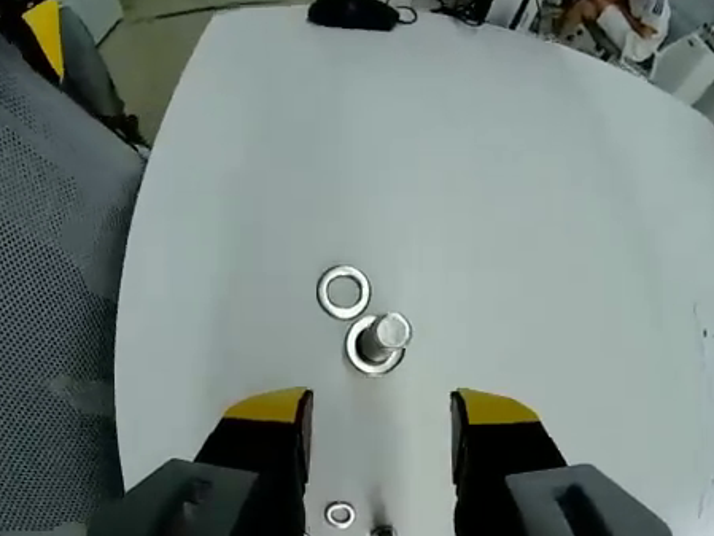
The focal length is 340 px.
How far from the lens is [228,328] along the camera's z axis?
211 mm

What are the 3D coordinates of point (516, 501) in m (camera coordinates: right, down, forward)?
(0.031, 0.047, 0.049)

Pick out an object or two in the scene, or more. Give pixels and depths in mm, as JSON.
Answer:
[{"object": "stud", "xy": [384, 333], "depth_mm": 149}]

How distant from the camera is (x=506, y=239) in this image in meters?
0.254

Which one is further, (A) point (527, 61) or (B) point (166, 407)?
(A) point (527, 61)

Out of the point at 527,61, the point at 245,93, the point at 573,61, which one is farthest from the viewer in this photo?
the point at 573,61

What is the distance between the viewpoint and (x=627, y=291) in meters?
0.250

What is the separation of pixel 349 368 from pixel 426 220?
125 millimetres

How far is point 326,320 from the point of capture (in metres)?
0.220

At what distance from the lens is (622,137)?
33.4 centimetres

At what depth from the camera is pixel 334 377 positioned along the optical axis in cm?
20.8

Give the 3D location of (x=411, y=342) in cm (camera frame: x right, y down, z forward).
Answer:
(3.6, 5.1, 22.0)

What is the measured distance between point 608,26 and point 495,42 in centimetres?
186.7

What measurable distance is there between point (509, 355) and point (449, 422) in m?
0.066

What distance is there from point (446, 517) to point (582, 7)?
7.988 feet

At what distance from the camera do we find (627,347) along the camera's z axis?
230 mm

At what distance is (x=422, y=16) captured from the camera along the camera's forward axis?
371 millimetres

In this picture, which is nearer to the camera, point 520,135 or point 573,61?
point 520,135
